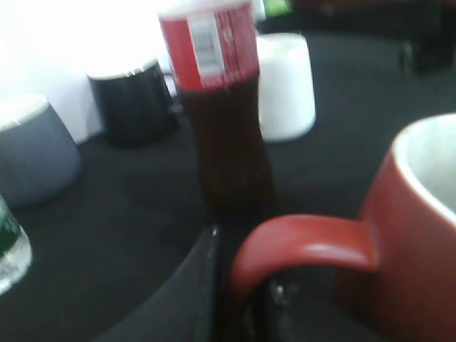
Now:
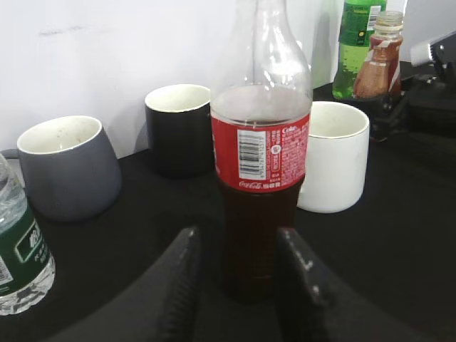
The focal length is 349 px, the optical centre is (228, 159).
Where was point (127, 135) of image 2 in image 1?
[77, 120]
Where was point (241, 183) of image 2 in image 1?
[203, 82]
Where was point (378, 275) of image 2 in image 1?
[346, 168]
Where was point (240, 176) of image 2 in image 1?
[200, 74]
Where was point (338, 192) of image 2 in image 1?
[294, 114]
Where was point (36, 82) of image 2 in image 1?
out of view
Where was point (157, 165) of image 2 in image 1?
[115, 140]
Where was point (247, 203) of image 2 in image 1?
[212, 103]
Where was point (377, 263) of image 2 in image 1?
[343, 161]
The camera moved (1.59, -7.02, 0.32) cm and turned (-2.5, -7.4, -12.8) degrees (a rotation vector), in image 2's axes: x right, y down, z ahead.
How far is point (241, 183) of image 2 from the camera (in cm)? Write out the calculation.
Match in image 1: (203, 82)
Lens distortion: small
With the camera's turn undone = (203, 82) rotated by (2.5, 7.4, 12.8) degrees = (267, 67)
Disparity in y = 67 - 183 = -116 px
Pixels from centre = 67 - 159 = -92 px
Depth = (focal length * move down - pixels from centre * move ahead) / disparity = (349 * (-7.02) - (-92) * 0.32) / (-116) = (-2449.98 - (-29.44)) / (-116) = -2420.54 / (-116) = 20.9 cm
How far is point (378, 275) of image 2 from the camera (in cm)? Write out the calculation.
Match in image 1: (346, 168)
Lens distortion: small
With the camera's turn undone = (346, 168) rotated by (2.5, 7.4, 12.8) degrees = (395, 185)
Disparity in y = 185 - 275 = -90 px
Pixels from centre = 185 - 159 = 26 px
Depth = (focal length * move down - pixels from centre * move ahead) / disparity = (349 * (-7.02) - 26 * 0.32) / (-90) = (-2449.98 - 8.32) / (-90) = -2458.3 / (-90) = 27.3 cm
